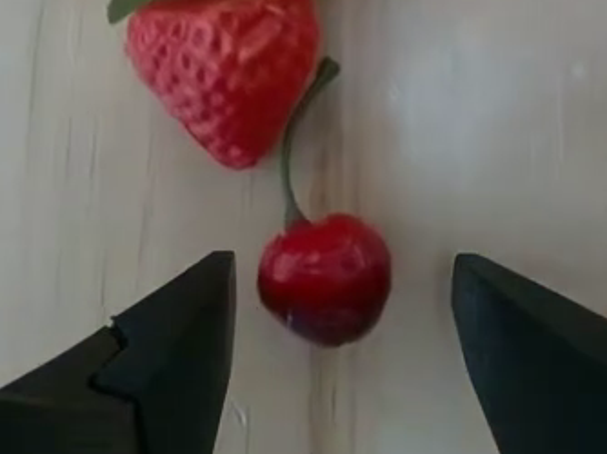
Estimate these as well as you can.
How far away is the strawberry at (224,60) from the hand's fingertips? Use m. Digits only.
0.046

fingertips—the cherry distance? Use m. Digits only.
0.013

